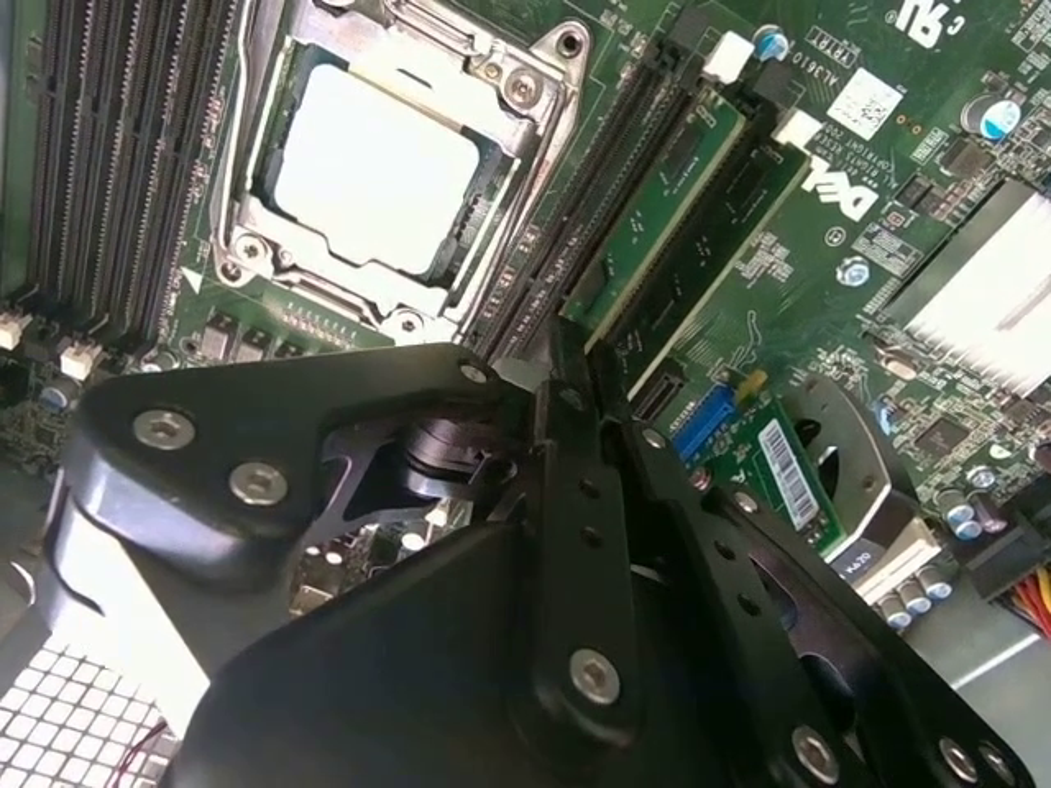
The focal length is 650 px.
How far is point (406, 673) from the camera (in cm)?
6.5
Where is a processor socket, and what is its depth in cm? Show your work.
Pixel: (385, 155)
Opposite edges: (261, 106), (536, 198)
Size in the image = √((536 - 261)² + (198 - 106)²) = 290 px
Physical size ≈ 6.9 cm
Depth = focal length · physical size / size in the image = 650 · 6.9 / 290 = 15.5 cm
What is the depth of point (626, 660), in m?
0.07
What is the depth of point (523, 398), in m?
0.13
